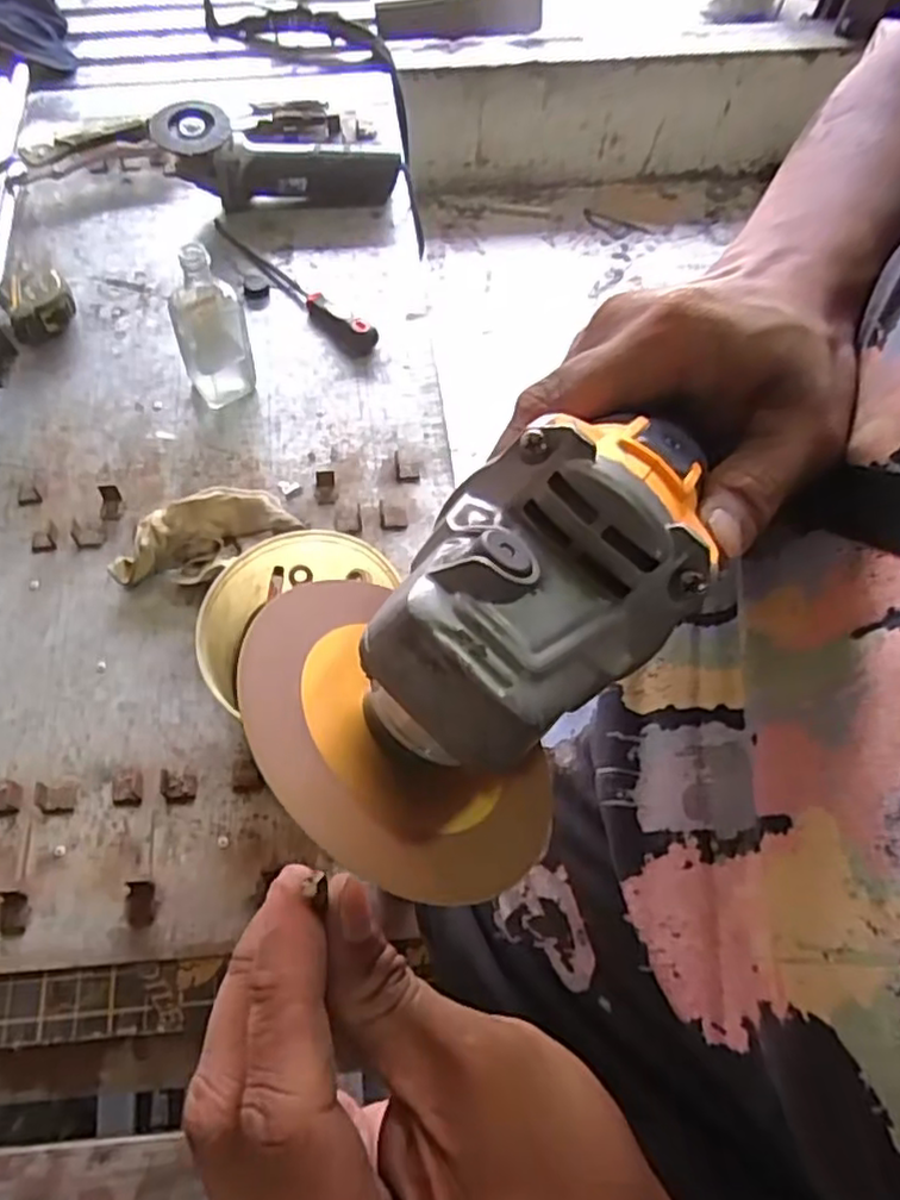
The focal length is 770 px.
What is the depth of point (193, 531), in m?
0.708
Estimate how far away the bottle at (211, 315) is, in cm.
79.2
